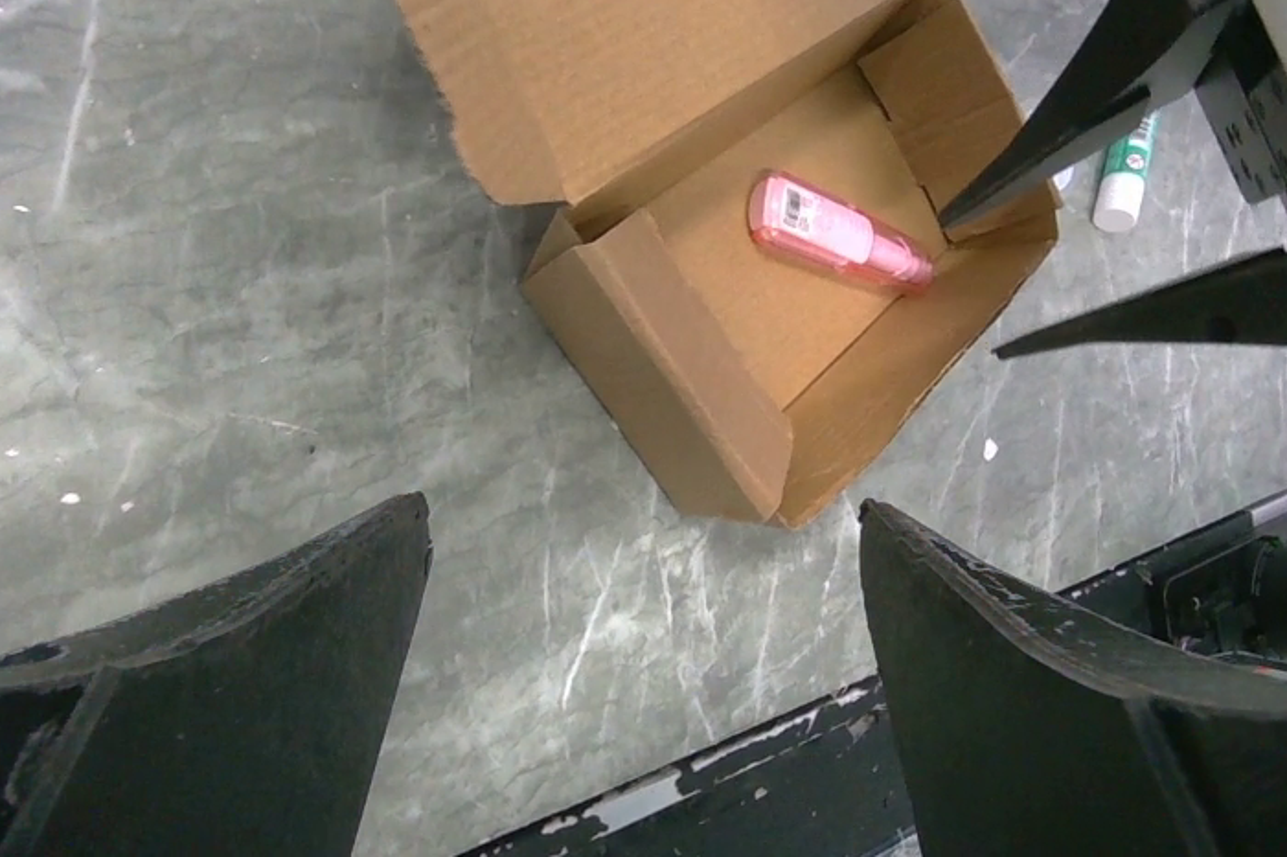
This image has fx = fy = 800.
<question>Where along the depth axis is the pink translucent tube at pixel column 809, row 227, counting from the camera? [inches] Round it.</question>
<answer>11 inches</answer>
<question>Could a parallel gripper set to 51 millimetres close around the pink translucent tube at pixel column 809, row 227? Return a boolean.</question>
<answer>True</answer>
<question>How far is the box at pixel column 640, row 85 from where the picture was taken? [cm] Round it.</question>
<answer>21 centimetres</answer>
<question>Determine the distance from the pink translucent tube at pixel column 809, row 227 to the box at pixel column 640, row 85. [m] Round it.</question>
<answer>0.09 metres</answer>
